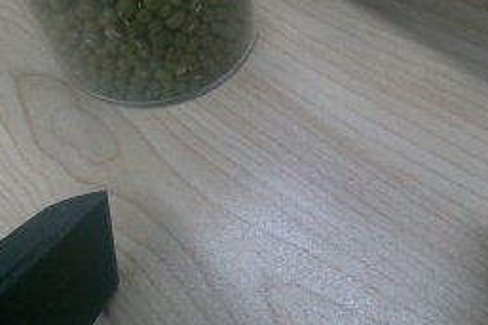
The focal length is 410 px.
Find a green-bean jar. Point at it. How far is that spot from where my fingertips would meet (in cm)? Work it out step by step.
Where the fingertips would meet: pixel (309, 202), depth ≈ 11.2 cm
Green-bean jar: pixel (141, 12), depth ≈ 8.9 cm
Ahead = object depth − fingertip depth = 8.9 − 11.2 = -2.3 cm
Right of the fingertips ≈ -3.8 cm
Down from the fingertips ≈ -4.2 cm
Distance = √(ahead² + right² + down²) = √((-2.3)² + (-3.8)² + (-4.2)²) = 6.1 cm
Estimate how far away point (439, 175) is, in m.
0.10
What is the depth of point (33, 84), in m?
0.12
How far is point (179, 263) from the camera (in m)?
0.09
